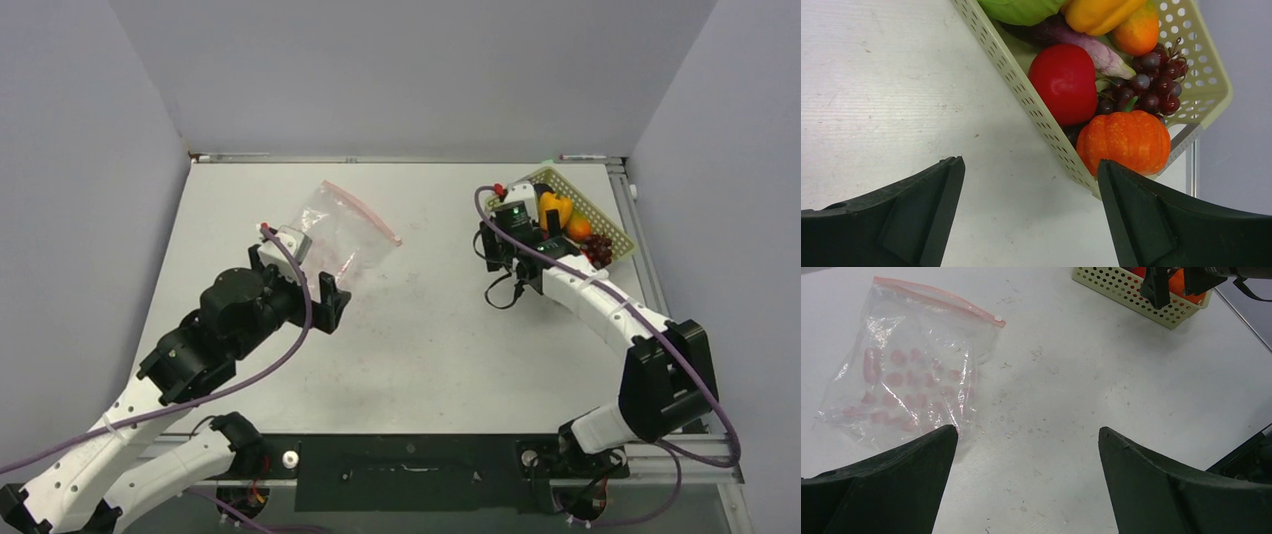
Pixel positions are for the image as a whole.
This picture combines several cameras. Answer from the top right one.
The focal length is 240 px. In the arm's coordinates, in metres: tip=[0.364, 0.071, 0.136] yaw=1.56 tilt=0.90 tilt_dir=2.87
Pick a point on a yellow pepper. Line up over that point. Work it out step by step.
Yellow pepper: at (1098, 14)
Spot straight below the gripper: (996, 147)
Error right in the picture ≈ 0.076 m
Error up in the picture ≈ 0.123 m
Picture right, in the arm's axes = (cos(yaw), sin(yaw)) = (cos(1.56), sin(1.56)) = (0.011, 1.000)
Picture up, in the arm's axes = (-sin(yaw), cos(yaw)) = (-1.000, 0.011)
Move = error right × picture right + error up × picture up = 0.076 × (0.011, 1.000) + 0.123 × (-1.000, 0.011) = (-0.122, 0.077) m
Goal = tip + move = (0.364, 0.071) + (-0.122, 0.077) = (0.242, 0.148) m
Length of the move = √((-0.122)² + 0.077²) = 0.144 m
Already lined up (within 0.02 m)? 0.144 ≥ 0.02, so no
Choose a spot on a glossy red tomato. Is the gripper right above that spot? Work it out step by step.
Glossy red tomato: at (1062, 83)
Spot straight below the gripper: (996, 147)
Error right in the picture ≈ 0.047 m
Error up in the picture ≈ 0.062 m
Picture right, in the arm's axes = (cos(yaw), sin(yaw)) = (cos(1.56), sin(1.56)) = (0.011, 1.000)
Picture up, in the arm's axes = (-sin(yaw), cos(yaw)) = (-1.000, 0.011)
Move = error right × picture right + error up × picture up = 0.047 × (0.011, 1.000) + 0.062 × (-1.000, 0.011) = (-0.061, 0.048) m
Goal = tip + move = (0.364, 0.071) + (-0.061, 0.048) = (0.303, 0.119) m
Length of the move = √((-0.061)² + 0.048²) = 0.078 m
Lined up (within 0.02 m)? 0.078 ≥ 0.02, so no
